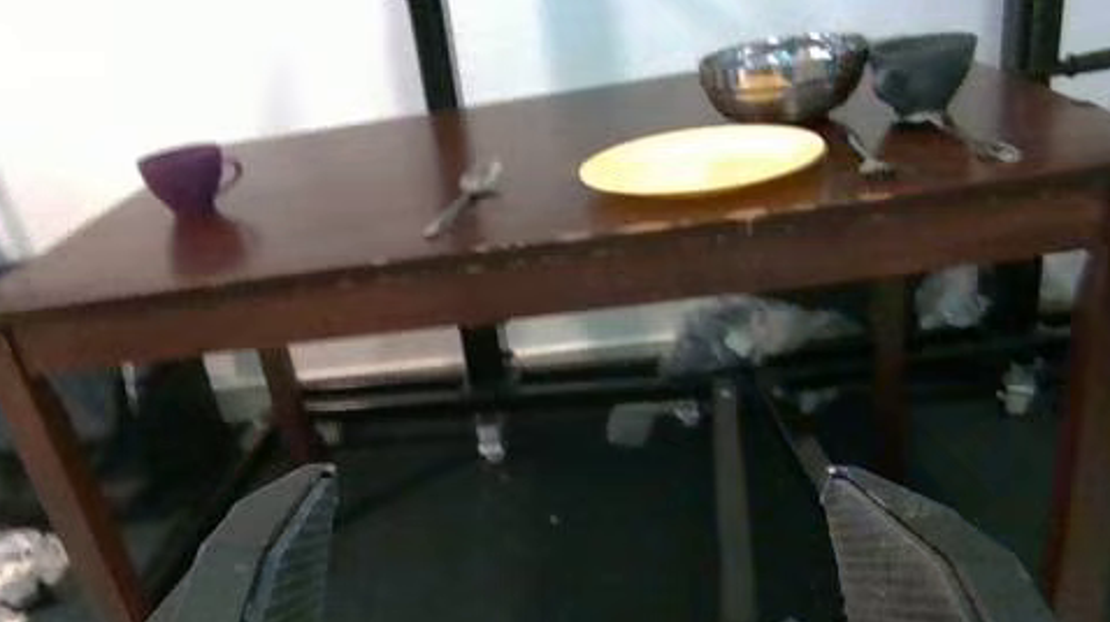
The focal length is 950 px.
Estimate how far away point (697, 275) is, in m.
0.699
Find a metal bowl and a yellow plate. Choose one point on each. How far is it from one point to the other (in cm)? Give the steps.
Metal bowl: pixel (797, 77), depth ≈ 84.9 cm
Yellow plate: pixel (704, 158), depth ≈ 78.6 cm
Gap across the image ≈ 13.3 cm
Depth gap = 84.9 - 78.6 = 6.3 cm
Total distance = √(gap across the image² + depth gap²) = √(13.3² + 6.3²) = 14.7 cm
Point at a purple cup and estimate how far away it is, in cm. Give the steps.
Pixel: (184, 177)
Edge pixels: (161, 201), (210, 145)
Size in pixels = √((210 - 161)² + (201 - 145)²) = 74 px
Actual size ≈ 7.5 cm
Distance from the camera = focal length · actual size / size in pixels = 950 · 7.5 / 74 = 96.3 cm
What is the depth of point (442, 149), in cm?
102.6
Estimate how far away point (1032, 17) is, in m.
1.278
